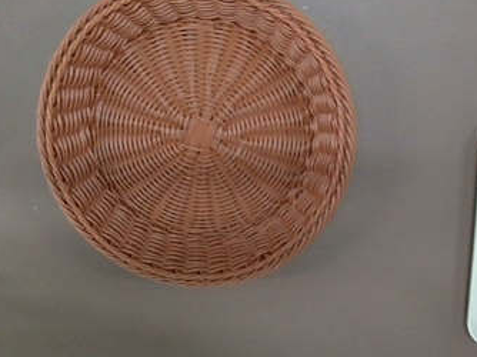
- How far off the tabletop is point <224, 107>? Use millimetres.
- 15 mm.
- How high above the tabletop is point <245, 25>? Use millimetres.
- 23 mm.
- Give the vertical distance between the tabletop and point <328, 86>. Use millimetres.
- 55 mm.
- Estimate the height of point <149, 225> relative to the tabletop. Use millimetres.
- 17 mm.
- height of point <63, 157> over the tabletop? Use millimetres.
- 44 mm.
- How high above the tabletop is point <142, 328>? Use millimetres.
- 0 mm.
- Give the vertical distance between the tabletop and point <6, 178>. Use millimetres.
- 0 mm.
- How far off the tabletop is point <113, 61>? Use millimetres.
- 17 mm.
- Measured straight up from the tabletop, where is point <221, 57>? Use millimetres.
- 15 mm.
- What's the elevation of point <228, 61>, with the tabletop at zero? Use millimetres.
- 15 mm.
